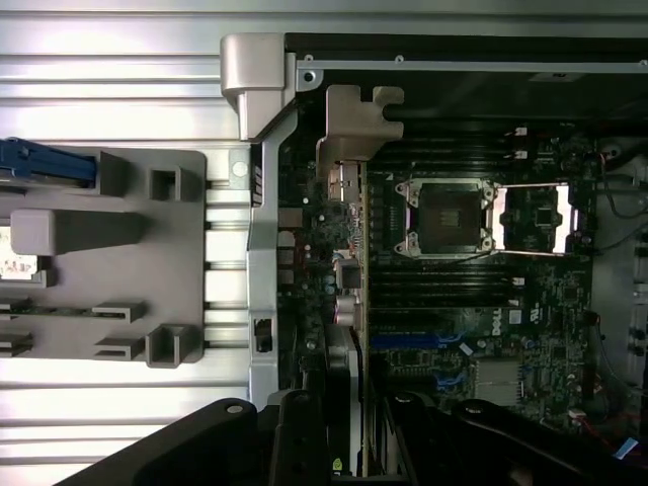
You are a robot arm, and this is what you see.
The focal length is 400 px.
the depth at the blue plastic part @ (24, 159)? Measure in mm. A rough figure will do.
258

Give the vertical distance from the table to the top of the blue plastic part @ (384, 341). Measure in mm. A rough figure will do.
28

